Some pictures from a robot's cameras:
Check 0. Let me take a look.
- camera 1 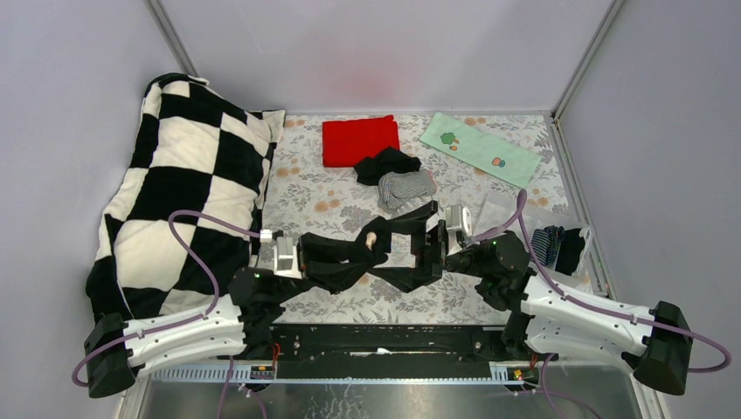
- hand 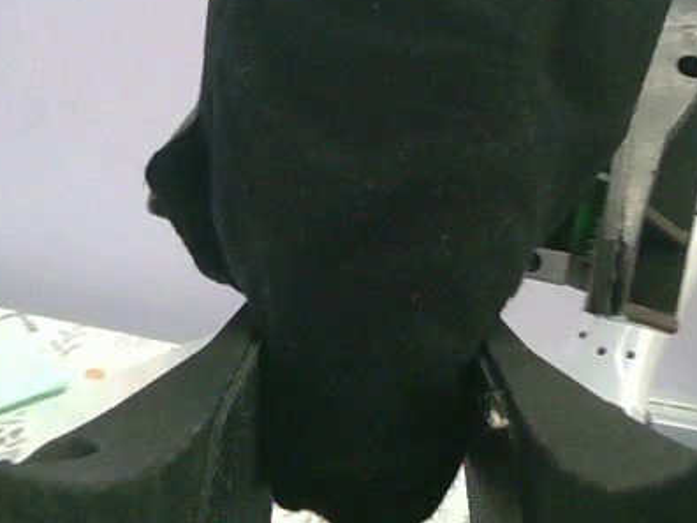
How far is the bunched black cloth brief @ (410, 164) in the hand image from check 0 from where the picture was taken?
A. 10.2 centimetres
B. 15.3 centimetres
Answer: A.
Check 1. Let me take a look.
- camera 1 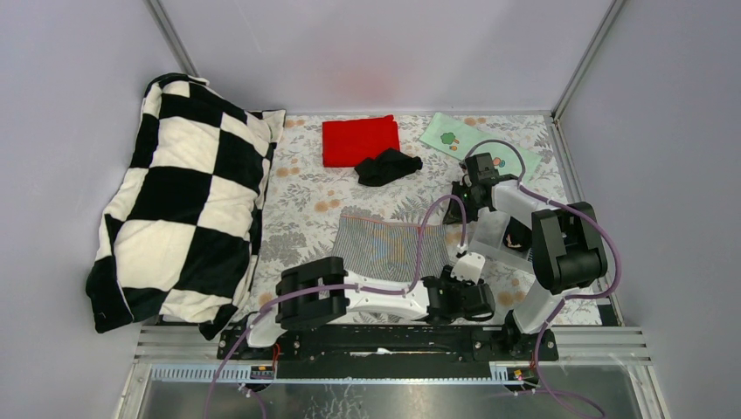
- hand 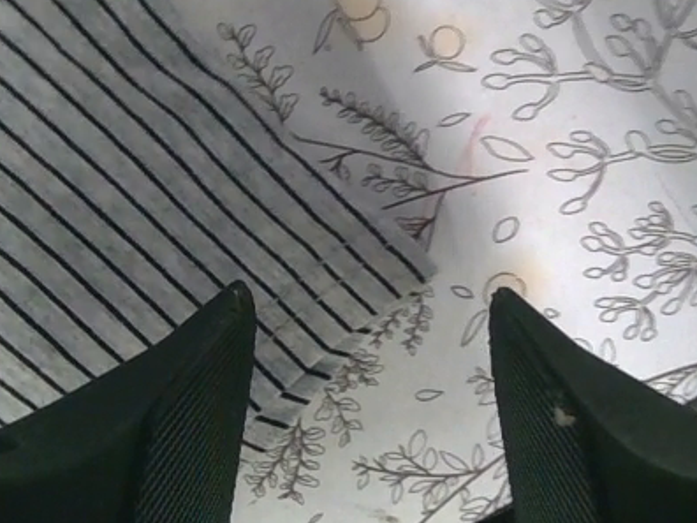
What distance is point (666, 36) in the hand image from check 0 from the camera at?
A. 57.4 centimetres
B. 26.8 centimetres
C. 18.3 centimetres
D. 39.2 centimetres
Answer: C.
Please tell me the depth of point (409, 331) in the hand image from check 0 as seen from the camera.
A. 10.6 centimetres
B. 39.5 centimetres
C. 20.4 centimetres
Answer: A.
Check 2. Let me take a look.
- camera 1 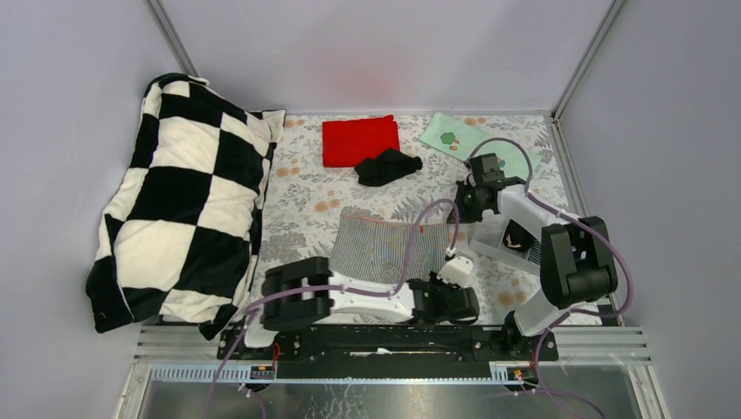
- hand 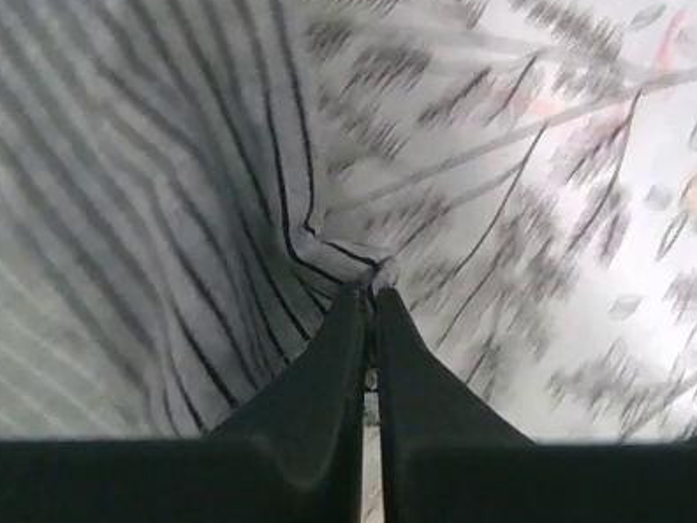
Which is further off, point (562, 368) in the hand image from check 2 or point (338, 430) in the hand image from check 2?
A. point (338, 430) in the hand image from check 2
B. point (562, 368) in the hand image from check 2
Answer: B.
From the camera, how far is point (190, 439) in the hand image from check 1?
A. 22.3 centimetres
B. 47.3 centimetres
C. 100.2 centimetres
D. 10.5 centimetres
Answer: D.
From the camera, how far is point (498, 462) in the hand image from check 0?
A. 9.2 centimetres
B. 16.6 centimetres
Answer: A.
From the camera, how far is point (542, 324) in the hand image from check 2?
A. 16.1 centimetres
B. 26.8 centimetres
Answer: A.
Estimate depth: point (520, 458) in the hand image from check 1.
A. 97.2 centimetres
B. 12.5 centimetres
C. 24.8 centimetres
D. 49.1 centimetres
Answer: B.
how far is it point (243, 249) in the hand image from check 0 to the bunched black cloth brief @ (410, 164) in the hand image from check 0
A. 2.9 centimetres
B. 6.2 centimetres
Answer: A.
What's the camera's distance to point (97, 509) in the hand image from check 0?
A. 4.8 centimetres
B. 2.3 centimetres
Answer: A.
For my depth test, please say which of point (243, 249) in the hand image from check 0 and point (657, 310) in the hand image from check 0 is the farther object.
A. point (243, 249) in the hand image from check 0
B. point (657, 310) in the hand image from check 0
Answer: B.
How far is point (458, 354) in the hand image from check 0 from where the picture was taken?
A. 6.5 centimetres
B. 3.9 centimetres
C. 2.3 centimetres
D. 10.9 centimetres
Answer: D.
